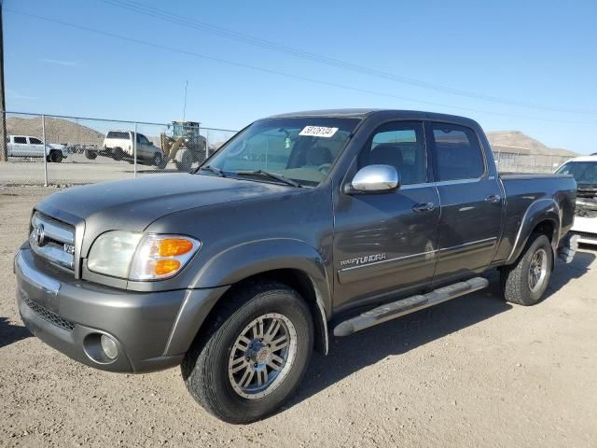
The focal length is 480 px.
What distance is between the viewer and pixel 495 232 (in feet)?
15.3

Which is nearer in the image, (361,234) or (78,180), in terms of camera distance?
(361,234)

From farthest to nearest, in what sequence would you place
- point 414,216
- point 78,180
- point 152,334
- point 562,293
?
point 78,180 > point 562,293 > point 414,216 > point 152,334

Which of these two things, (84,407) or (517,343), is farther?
(517,343)

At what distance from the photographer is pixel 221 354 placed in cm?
270

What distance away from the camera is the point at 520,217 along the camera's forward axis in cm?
499

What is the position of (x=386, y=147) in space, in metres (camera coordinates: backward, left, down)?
(-3.79, -0.69, -0.60)

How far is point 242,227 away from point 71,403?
1.57 metres

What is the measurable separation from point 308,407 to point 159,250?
1.47 meters

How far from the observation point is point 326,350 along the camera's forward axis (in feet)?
10.6

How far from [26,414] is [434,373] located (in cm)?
277

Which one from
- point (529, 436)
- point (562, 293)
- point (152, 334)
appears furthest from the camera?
point (562, 293)

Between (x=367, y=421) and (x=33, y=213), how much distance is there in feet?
8.64

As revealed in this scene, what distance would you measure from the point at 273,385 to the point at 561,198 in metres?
4.33

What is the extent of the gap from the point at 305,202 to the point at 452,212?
1623mm

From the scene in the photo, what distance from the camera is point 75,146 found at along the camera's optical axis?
3538 centimetres

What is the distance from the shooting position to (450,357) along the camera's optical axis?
157 inches

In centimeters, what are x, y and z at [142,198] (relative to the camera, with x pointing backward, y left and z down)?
(-286, 93, -15)

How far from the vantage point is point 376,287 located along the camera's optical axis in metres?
3.60

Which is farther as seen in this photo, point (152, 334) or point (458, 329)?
point (458, 329)

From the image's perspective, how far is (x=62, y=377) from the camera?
10.8 feet

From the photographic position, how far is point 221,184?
10.9 ft

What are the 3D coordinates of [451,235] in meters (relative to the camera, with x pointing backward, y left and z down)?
(-4.10, -1.31, 0.10)
